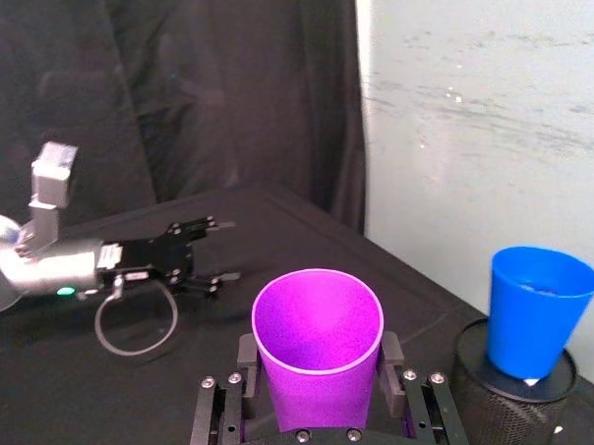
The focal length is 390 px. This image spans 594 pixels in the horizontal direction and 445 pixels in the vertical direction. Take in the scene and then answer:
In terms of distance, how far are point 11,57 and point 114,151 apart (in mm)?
217

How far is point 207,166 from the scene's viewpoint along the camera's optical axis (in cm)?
87.4

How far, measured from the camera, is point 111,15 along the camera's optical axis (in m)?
0.674

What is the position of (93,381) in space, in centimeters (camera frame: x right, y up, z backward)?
(-22.3, -17.5, -41.7)

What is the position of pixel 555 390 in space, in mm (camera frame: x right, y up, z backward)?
(179, -117, -268)

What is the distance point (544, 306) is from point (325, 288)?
0.161 meters

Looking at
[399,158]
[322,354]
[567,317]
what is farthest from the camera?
[399,158]

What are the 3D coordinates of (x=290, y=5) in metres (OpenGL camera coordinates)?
(-0.014, 0.454, -0.803)

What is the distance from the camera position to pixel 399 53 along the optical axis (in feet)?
2.762

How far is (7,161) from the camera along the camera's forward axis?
2.229 feet

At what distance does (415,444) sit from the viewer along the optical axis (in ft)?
0.396

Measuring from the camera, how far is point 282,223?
723 millimetres

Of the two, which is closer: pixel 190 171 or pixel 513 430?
pixel 513 430

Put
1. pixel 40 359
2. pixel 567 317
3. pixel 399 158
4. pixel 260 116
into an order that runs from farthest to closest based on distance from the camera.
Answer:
1. pixel 399 158
2. pixel 260 116
3. pixel 40 359
4. pixel 567 317

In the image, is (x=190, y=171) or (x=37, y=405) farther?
(x=190, y=171)

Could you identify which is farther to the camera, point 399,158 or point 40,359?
point 399,158

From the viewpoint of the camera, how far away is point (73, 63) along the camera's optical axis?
0.670 metres

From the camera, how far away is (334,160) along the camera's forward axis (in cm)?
101.5

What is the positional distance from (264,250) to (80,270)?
300 millimetres

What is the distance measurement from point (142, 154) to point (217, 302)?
16.35 inches

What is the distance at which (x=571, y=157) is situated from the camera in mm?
586

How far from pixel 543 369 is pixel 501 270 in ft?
0.240

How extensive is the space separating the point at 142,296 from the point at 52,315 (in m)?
0.119
